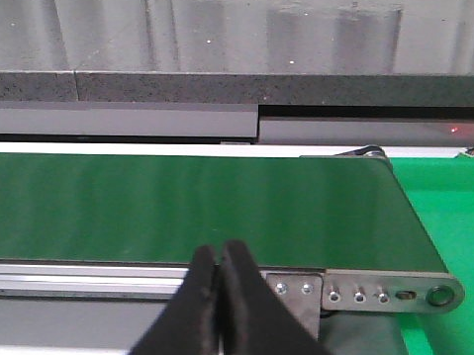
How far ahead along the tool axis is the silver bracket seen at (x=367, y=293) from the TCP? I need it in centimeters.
14.6 cm
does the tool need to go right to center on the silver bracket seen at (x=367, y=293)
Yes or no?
yes
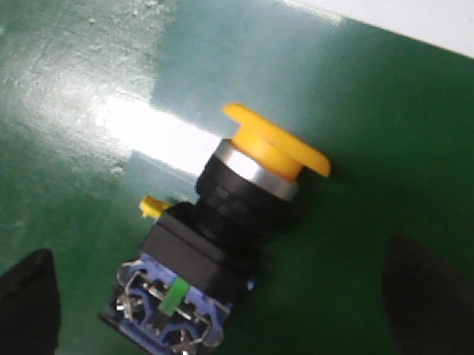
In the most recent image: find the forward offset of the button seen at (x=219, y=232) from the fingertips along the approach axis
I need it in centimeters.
2.9 cm
